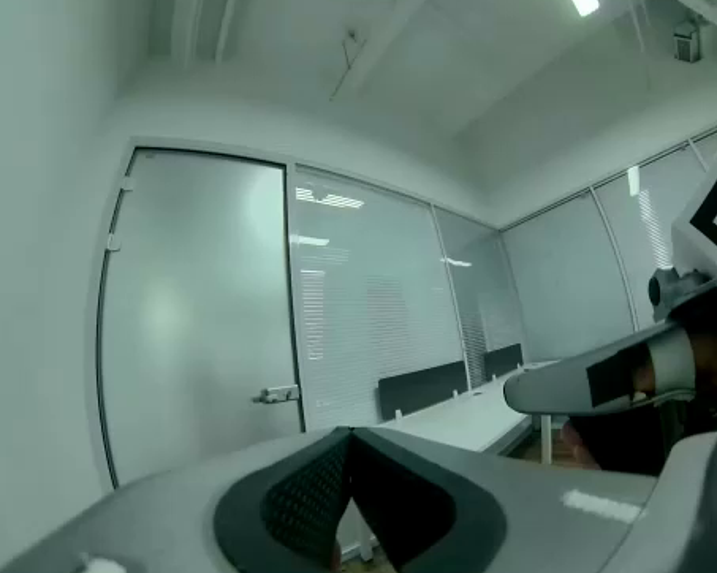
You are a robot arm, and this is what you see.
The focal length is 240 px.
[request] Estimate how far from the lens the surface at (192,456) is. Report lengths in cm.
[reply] I'd say 67.7cm.
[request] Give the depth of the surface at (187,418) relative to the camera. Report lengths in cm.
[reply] 72.3cm, roughly.
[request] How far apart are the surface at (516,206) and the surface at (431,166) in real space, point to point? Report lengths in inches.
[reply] Straight line: 45.9in.
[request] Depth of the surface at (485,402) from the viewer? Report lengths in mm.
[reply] Estimated at 1180mm.
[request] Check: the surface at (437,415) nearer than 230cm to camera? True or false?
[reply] true
